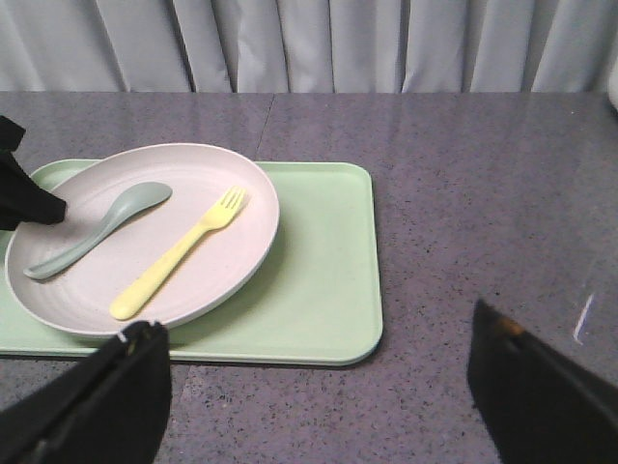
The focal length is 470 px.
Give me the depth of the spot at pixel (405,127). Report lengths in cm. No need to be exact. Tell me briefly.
Looking through the camera, the spot at pixel (405,127) is about 63 centimeters away.
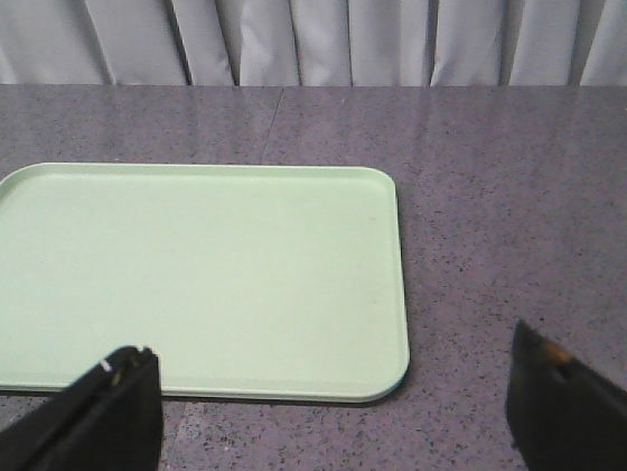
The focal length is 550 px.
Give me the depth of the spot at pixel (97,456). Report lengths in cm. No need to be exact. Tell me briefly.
Looking through the camera, the spot at pixel (97,456) is about 9 centimeters away.
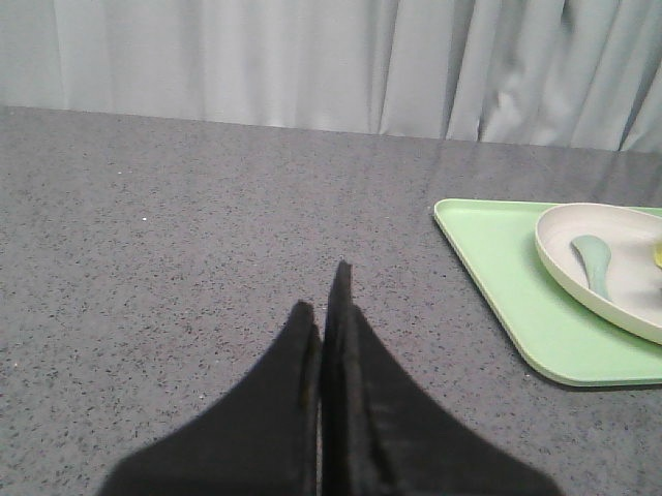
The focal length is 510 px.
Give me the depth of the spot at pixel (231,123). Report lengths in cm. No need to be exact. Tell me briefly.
Looking through the camera, the spot at pixel (231,123) is about 74 centimeters away.
